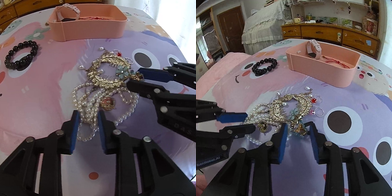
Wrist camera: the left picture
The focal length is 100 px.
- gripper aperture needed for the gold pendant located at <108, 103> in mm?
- 21 millimetres.
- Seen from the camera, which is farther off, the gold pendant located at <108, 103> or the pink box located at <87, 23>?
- The pink box.
